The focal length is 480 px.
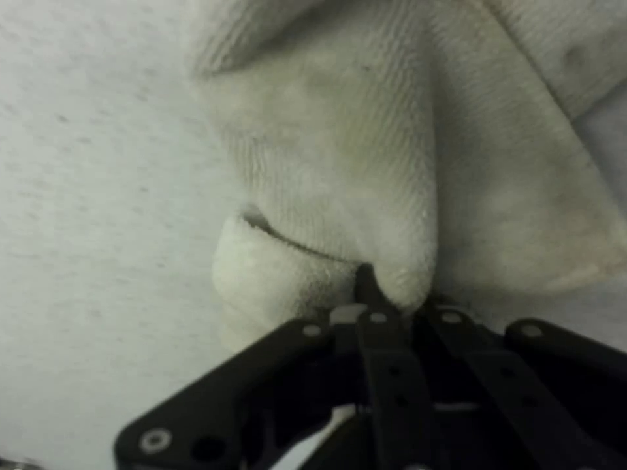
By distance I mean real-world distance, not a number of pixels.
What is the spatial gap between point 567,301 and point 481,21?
0.368 feet

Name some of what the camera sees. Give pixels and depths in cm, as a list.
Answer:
- towel [332, 143]: 14.2 cm

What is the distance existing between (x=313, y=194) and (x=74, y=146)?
3.53 inches

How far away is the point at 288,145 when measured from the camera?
150 millimetres

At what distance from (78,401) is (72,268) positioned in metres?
0.121

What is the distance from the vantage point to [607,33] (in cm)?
12.6

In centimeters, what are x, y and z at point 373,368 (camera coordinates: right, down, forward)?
(1.2, 2.8, 9.9)

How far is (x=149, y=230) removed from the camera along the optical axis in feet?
0.630

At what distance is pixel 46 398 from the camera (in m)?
0.293

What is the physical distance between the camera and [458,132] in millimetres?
148

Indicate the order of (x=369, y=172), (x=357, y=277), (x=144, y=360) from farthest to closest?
(x=144, y=360)
(x=357, y=277)
(x=369, y=172)

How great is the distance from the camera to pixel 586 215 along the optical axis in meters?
0.161

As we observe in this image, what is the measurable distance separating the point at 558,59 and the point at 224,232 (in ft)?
0.400

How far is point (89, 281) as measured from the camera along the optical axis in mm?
216

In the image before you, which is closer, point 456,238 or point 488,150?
point 488,150

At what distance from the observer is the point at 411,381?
96mm

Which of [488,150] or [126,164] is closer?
[488,150]

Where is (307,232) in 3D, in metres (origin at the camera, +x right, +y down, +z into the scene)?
(-0.002, -0.001, 0.165)
